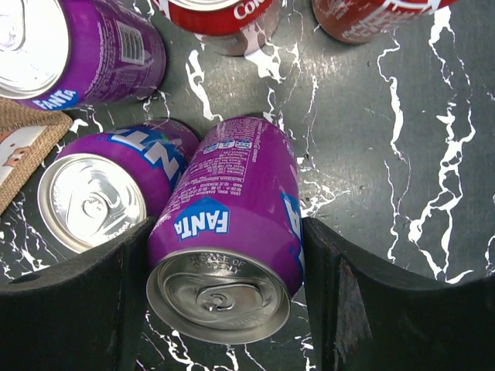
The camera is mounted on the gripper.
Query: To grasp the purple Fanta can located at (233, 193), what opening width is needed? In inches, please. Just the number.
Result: 2.3
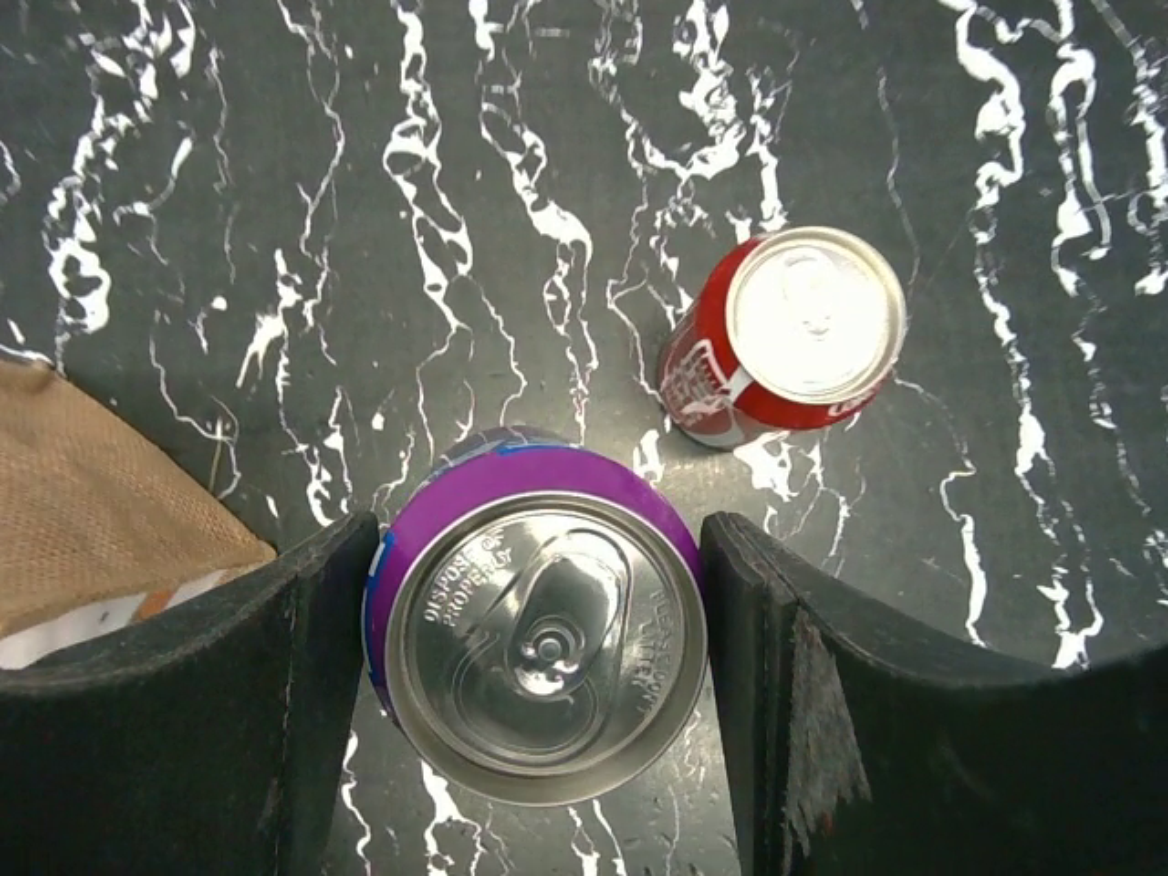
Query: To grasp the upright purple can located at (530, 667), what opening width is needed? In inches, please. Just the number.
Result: 2.4
